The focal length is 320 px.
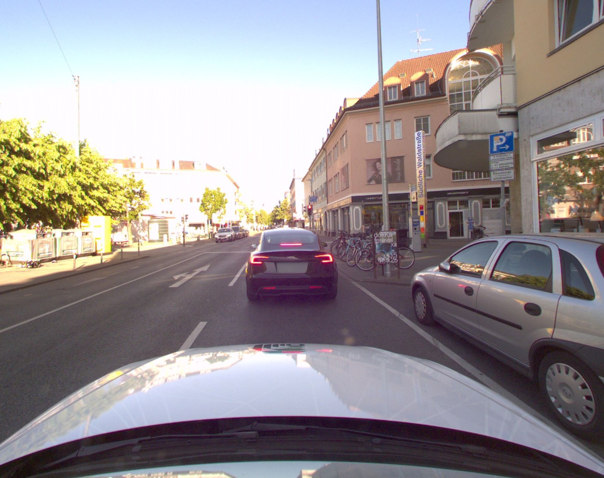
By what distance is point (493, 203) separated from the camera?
986 inches

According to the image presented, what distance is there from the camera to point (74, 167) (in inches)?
672

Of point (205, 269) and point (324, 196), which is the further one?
point (324, 196)

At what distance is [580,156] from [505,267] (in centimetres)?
800

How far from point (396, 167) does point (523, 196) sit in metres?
18.3

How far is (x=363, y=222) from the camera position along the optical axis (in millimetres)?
27755

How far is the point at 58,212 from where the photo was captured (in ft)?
51.6

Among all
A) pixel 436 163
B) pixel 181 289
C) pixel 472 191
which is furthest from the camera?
pixel 472 191

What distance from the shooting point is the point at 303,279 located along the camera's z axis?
5.82 m

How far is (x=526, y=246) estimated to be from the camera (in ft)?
10.4

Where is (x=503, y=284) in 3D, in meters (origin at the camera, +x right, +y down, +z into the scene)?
(1.90, 0.42, 3.24)

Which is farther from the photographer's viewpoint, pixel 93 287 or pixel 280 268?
pixel 93 287

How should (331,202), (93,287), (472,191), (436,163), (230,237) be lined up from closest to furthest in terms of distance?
(93,287) → (436,163) → (472,191) → (230,237) → (331,202)

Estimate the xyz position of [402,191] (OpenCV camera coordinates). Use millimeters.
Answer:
(8049, -3840, 26485)

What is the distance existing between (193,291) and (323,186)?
36657 mm

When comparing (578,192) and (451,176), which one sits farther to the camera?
(451,176)

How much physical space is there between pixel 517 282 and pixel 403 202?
2479 cm

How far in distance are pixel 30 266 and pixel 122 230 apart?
71.3 ft

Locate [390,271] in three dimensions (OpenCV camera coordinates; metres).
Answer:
(2.53, 0.94, 9.67)

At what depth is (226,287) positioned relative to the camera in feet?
25.6

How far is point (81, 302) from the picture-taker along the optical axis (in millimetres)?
6528

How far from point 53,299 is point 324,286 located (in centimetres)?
638

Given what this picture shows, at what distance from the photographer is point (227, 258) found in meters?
14.9
